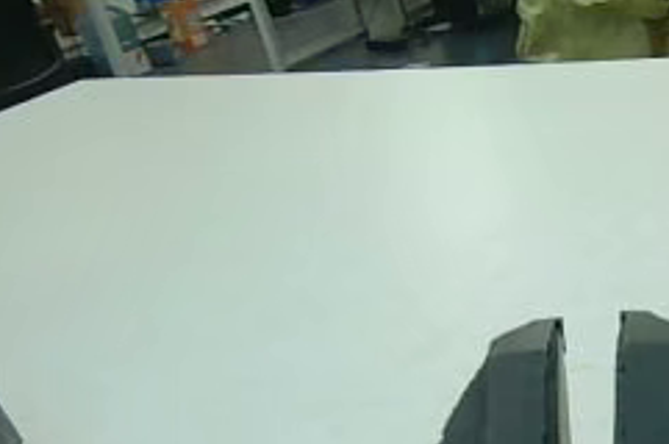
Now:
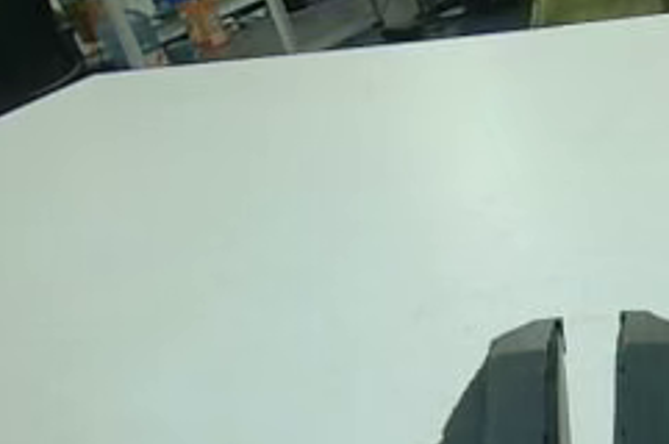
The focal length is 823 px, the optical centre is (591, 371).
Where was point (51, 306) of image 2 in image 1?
[33, 322]
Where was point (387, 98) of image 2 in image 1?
[379, 124]
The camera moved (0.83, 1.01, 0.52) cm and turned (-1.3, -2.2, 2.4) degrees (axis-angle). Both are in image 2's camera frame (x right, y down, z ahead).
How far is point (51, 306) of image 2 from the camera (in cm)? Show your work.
Same point in image 1: (33, 322)
Lens distortion: small
With the camera's turn undone = (33, 322) rotated by (1.3, 2.2, -2.4) degrees = (75, 327)
Disparity in x = 75 - 51 = 24 px
Pixels from centre = 75 - 591 = -516 px
Depth = (focal length * move right - pixels from centre * move ahead) / disparity = (823 * 0.83 - (-516) * 0.52) / 24 = (683.09 - (-268.32)) / 24 = 951.41 / 24 = 39.6 cm
